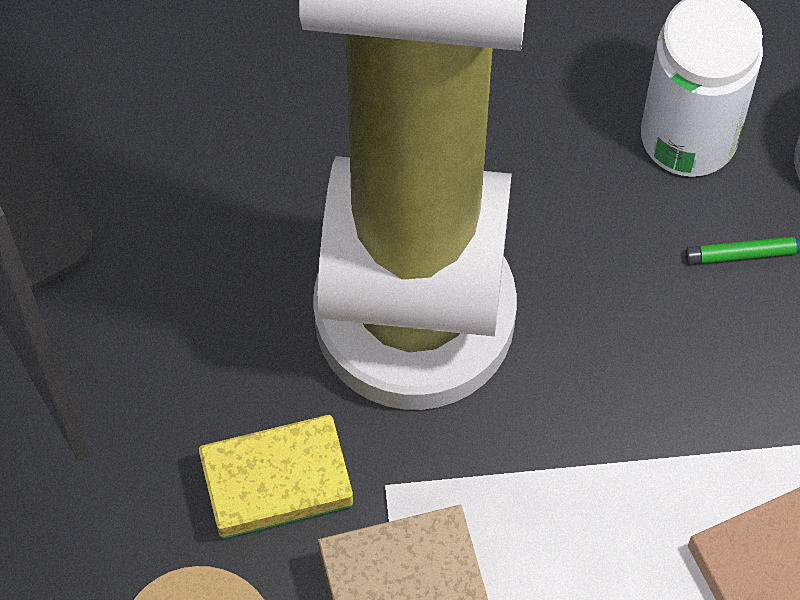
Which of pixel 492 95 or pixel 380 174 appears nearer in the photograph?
pixel 380 174

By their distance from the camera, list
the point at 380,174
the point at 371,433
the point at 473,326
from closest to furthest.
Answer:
the point at 380,174 < the point at 473,326 < the point at 371,433

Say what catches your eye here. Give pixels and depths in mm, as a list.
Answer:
- jar [701,85]: 1512 mm
- sponge [276,477]: 1516 mm

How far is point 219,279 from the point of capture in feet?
5.241

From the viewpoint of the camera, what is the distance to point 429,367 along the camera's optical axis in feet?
5.039

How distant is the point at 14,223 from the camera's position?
1602 millimetres

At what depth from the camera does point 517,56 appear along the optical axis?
1661mm

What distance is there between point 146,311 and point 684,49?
0.383 m

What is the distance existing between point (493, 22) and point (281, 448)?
444mm

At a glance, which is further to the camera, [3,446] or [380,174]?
[3,446]

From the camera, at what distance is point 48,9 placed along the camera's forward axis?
1.676 m

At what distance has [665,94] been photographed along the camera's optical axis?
1540 mm

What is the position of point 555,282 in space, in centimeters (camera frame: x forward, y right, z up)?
(159.6, 10.1, 1.1)

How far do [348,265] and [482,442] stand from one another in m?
0.179

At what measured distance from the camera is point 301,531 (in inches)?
60.27

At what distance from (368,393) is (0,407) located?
23.4 cm

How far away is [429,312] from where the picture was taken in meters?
1.453

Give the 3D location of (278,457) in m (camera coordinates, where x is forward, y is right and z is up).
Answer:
(1.522, -0.075, -0.097)
